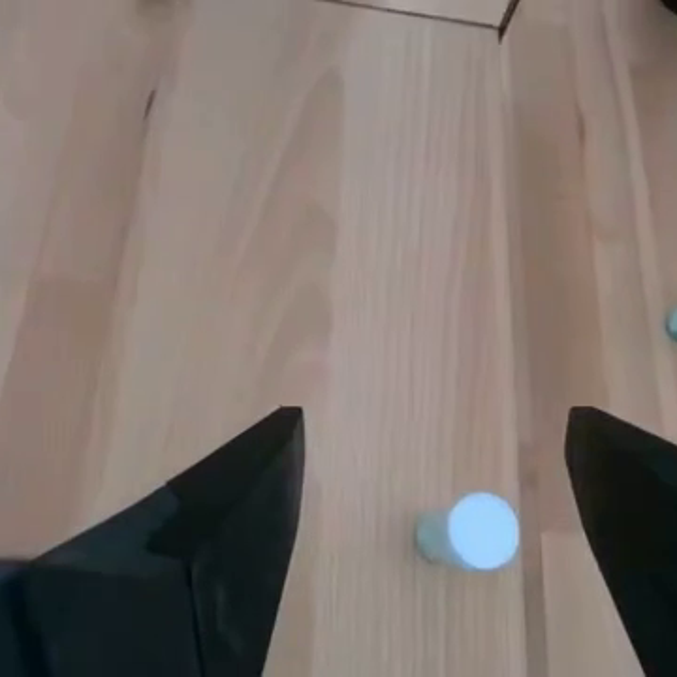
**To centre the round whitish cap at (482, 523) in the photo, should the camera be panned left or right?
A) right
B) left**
A

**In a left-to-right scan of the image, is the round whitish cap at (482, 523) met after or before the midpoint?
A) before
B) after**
B

